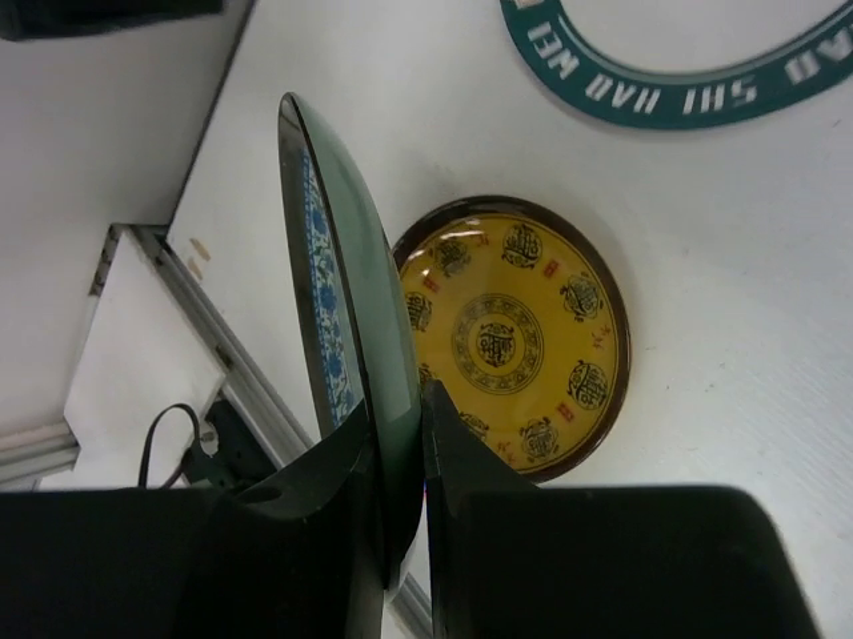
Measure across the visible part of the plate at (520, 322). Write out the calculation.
Actual span ~ 14.2 cm
Opposite edges: (418, 222), (613, 421)
Span in the image = sqrt((613 - 418)**2 + (421 - 222)**2) = 279 px
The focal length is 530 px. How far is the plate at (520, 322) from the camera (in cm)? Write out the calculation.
Depth = focal length * actual span / span in the image = 530 * 14.2 / 279 = 27.0 cm
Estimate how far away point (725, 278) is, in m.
0.220
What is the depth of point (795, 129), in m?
0.201
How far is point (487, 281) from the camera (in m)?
0.280
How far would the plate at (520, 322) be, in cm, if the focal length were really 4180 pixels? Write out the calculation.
Depth = focal length * actual span / span in the image = 4180 * 14.2 / 279 = 212.7 cm
